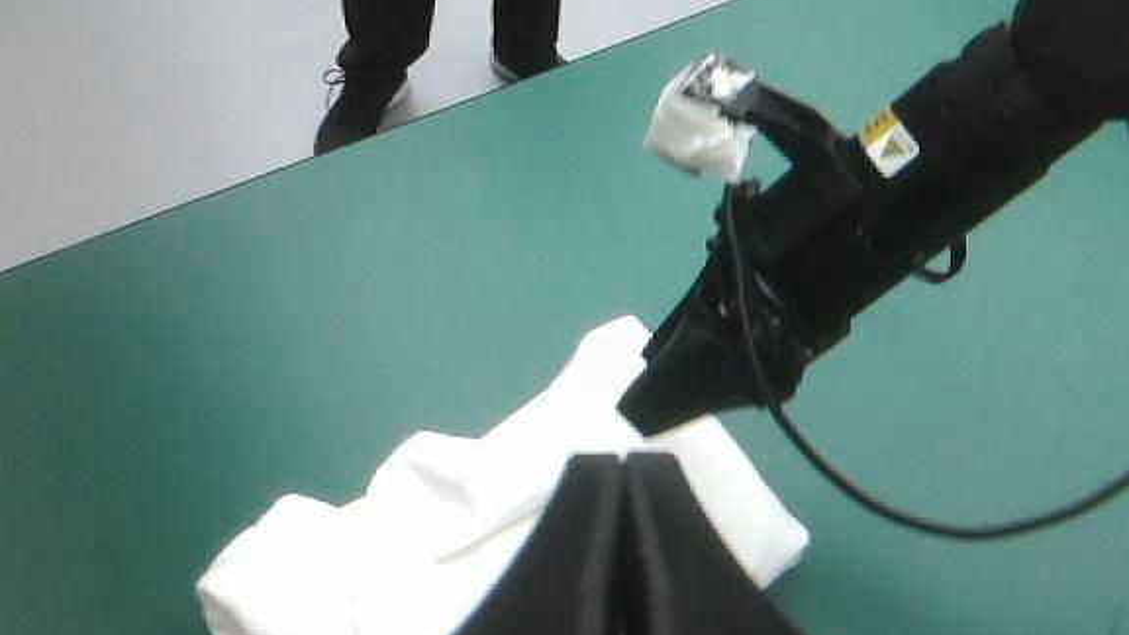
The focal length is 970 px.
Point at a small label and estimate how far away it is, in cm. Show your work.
Pixel: (890, 147)
Opposite edges: (870, 157), (907, 128)
Size in the image = √((907 - 870)² + (157 - 128)²) = 47 px
Real size ≈ 1.7 cm
Depth = focal length × real size / size in the image = 970 × 1.7 / 47 = 35.1 cm
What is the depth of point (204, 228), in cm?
64.9
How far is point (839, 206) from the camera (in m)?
0.366
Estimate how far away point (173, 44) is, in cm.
182.7
